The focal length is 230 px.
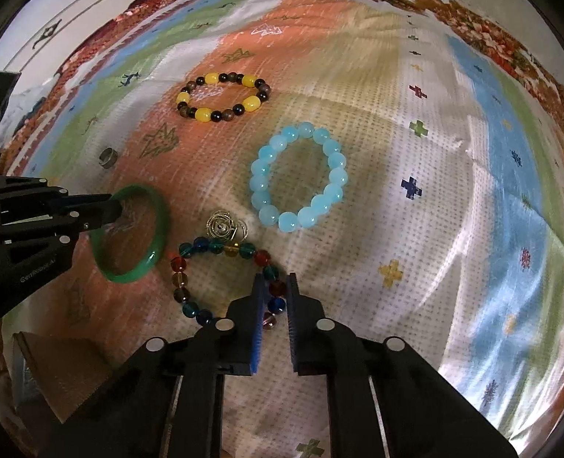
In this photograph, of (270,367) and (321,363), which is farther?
(270,367)

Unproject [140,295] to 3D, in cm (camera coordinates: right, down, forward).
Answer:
(-9.0, 4.3, 11.9)

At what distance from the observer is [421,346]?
0.099 metres

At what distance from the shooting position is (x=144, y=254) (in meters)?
0.126

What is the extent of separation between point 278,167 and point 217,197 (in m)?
0.043

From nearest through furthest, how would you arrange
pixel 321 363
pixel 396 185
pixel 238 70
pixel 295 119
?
1. pixel 321 363
2. pixel 396 185
3. pixel 295 119
4. pixel 238 70

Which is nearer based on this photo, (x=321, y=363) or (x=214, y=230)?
(x=321, y=363)

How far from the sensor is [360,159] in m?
0.137

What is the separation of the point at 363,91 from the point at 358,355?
18.7 cm

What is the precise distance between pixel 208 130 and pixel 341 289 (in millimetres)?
144

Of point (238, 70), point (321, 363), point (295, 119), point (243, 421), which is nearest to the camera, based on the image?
point (321, 363)

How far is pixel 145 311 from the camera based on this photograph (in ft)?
0.378

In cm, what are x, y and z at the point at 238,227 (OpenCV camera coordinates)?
(-2.5, -0.1, 12.8)

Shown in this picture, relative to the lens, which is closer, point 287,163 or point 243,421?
point 243,421

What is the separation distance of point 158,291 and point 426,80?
0.304 meters

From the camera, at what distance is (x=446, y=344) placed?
0.097 meters

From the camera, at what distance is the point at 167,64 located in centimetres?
19.5

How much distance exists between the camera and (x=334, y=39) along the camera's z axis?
7.67 inches

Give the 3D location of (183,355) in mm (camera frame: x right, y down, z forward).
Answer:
(-35, 45, 65)

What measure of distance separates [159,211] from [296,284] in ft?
0.320

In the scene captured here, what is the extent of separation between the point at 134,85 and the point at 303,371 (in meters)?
0.314

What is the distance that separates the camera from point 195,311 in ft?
0.365

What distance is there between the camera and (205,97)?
168 mm
